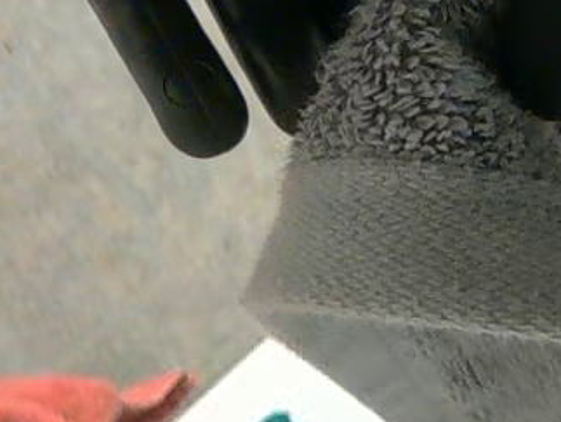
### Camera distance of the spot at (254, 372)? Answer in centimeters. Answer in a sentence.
The distance from the camera to the spot at (254, 372) is 68.2 cm.

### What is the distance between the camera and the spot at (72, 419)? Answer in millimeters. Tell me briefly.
The spot at (72, 419) sits 406 mm from the camera.

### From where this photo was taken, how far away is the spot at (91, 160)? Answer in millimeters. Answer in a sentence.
The distance from the camera to the spot at (91, 160) is 684 mm.

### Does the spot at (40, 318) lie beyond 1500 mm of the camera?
no

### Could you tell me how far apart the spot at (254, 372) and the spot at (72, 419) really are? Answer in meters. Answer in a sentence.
A straight line from the spot at (254, 372) to the spot at (72, 419) would be 0.292 m long.

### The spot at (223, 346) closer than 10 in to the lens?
no

